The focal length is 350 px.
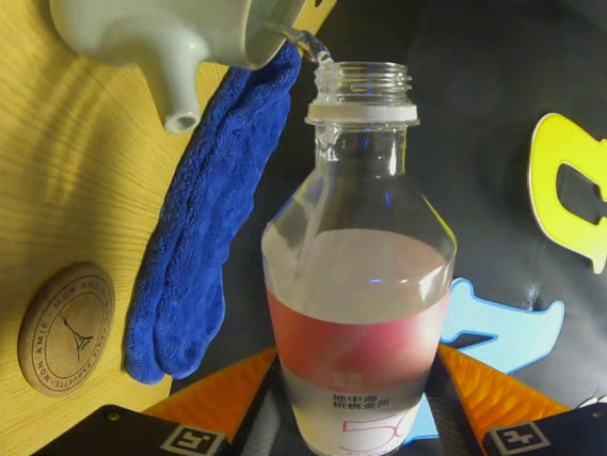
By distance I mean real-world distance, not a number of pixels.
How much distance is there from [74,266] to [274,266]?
100 mm

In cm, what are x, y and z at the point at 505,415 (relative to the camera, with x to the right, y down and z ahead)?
(5.4, 6.4, 7.2)

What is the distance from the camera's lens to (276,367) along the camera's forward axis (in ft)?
0.409

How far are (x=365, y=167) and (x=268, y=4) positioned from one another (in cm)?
6.8

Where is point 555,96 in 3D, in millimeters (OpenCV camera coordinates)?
(520, -306, 522)

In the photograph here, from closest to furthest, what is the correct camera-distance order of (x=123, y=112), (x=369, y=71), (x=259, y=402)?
1. (x=369, y=71)
2. (x=259, y=402)
3. (x=123, y=112)

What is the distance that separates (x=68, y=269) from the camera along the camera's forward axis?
12.0 centimetres

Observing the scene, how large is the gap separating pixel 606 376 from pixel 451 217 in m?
0.624

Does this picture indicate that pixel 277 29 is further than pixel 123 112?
No

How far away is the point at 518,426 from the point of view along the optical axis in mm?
61

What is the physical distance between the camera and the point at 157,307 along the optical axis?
0.716 ft

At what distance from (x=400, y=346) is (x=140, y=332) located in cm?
19.1

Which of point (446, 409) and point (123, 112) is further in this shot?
point (123, 112)

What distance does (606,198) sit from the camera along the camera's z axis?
0.516 m

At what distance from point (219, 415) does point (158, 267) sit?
139mm

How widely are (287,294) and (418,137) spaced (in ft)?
1.592

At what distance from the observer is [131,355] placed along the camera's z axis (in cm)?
20.5

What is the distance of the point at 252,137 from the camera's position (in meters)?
0.271

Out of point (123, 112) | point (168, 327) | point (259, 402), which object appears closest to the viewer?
point (259, 402)

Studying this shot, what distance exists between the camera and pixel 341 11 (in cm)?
49.7

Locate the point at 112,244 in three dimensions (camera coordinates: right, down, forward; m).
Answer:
(-0.100, 0.011, 0.158)

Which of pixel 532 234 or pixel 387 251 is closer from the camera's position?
pixel 387 251

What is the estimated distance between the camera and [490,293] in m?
0.467
